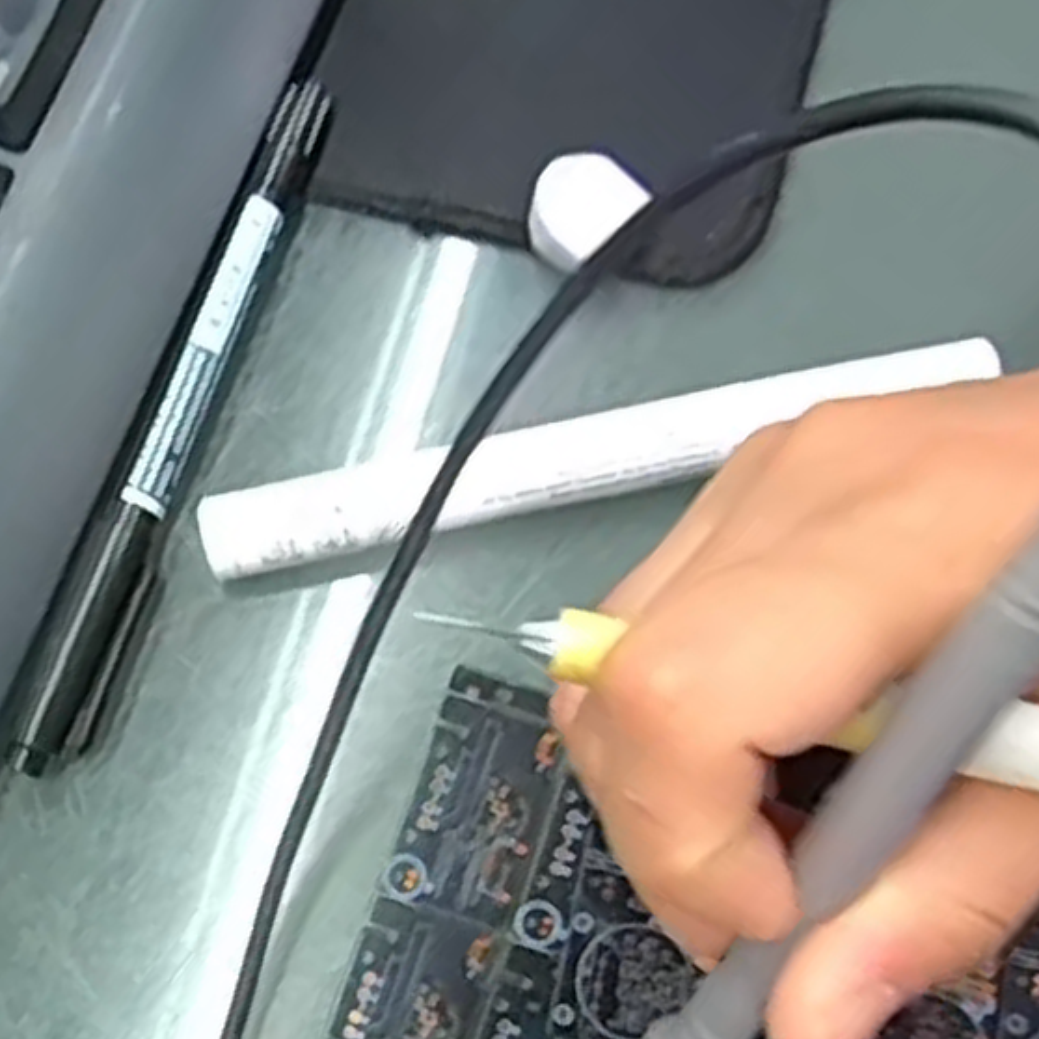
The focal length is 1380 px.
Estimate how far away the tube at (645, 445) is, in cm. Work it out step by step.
Opposite edges: (202, 544), (999, 365)
Real span across the view ≈ 14.9 cm
Span in the image = √((999 − 202)² + (544 − 365)²) = 817 px
Depth = focal length × real span ÷ span in the image = 1380 × 14.9 ÷ 817 = 25.2 cm
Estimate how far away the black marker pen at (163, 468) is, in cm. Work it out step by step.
Opposite edges: (304, 84), (34, 778)
Real span across the view ≈ 13.9 cm
Span in the image = √((304 − 34)² + (778 − 84)²) = 745 px
Depth = focal length × real span ÷ span in the image = 1380 × 13.9 ÷ 745 = 25.7 cm
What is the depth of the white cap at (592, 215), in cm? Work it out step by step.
Opposite edges: (530, 250), (620, 165)
Real span across the view ≈ 2.4 cm
Span in the image = √((620 − 530)² + (250 − 165)²) = 124 px
Depth = focal length × real span ÷ span in the image = 1380 × 2.4 ÷ 124 = 26.7 cm
